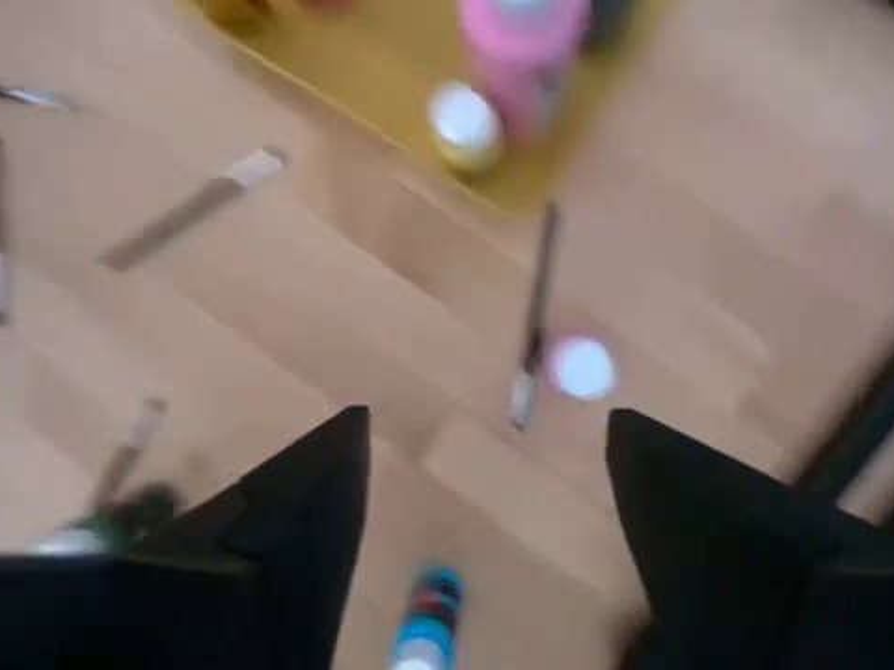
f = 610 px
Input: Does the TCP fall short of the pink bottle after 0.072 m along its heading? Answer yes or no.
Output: Yes
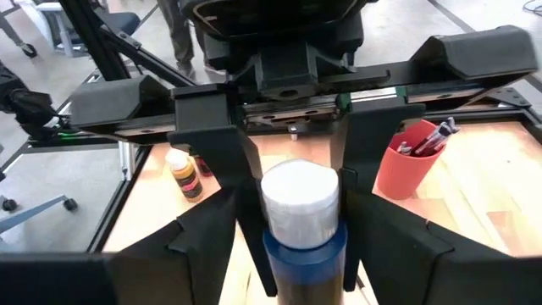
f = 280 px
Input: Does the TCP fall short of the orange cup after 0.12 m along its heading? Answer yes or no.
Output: Yes
